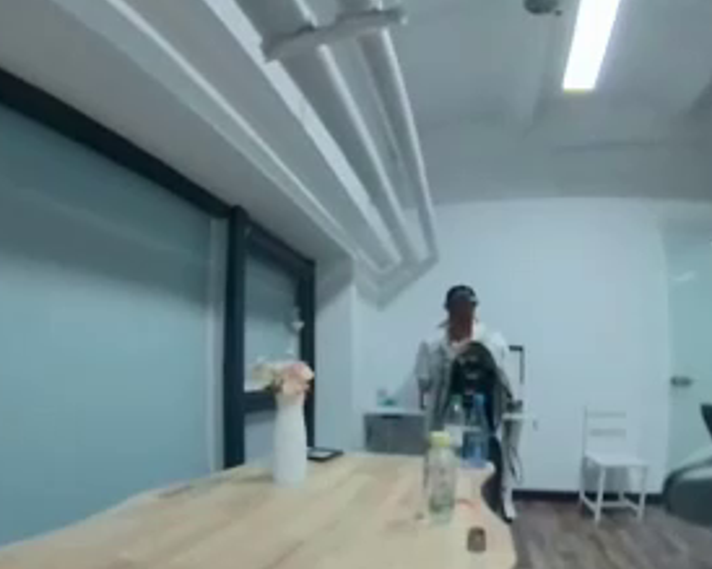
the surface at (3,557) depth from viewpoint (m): 0.36
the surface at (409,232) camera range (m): 2.93
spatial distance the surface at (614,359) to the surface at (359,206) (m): 2.47
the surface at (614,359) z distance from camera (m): 3.04
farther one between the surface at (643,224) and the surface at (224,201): surface at (643,224)
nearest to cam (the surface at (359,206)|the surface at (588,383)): surface at (359,206)
